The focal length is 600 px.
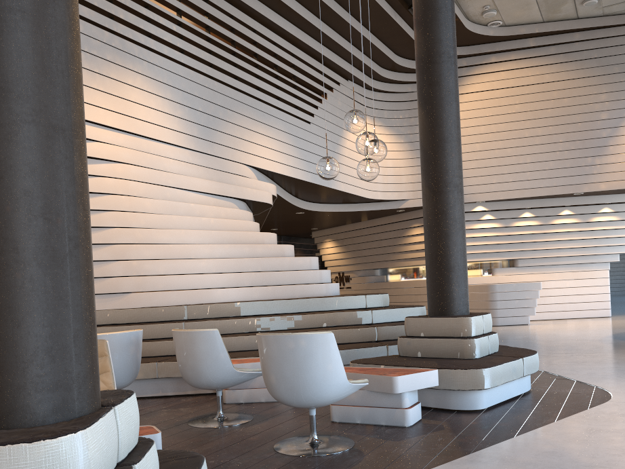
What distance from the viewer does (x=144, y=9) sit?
23.9ft

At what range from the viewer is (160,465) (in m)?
2.27

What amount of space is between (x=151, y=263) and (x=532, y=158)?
9.12 metres

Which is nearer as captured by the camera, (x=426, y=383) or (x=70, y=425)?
(x=70, y=425)

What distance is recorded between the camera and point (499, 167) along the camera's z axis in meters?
13.0

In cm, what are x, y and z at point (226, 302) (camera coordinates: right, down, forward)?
(-100, 79, 687)

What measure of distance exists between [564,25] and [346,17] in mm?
4889

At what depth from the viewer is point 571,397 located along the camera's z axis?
494cm

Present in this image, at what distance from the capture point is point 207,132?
813 cm

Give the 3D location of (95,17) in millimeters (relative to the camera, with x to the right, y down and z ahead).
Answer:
(-2305, -2292, 6585)

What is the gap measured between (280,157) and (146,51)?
10.1 ft

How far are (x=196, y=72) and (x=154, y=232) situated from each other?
7.96 ft

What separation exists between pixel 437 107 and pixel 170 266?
3385 millimetres

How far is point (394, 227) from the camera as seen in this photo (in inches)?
586

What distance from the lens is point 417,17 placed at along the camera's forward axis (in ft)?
18.6

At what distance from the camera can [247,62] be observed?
9.43 m

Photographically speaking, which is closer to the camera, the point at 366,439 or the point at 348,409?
the point at 366,439

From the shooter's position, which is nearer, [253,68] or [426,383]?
[426,383]

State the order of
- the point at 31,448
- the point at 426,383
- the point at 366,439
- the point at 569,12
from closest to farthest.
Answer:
the point at 31,448 < the point at 366,439 < the point at 426,383 < the point at 569,12

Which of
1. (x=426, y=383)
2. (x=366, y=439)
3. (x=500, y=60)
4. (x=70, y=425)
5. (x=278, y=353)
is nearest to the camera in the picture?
(x=70, y=425)

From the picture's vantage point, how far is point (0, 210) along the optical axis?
4.89 ft

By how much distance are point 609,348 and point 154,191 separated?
20.6 ft

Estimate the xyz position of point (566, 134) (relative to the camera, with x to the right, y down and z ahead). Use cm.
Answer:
(525, -205, 1275)
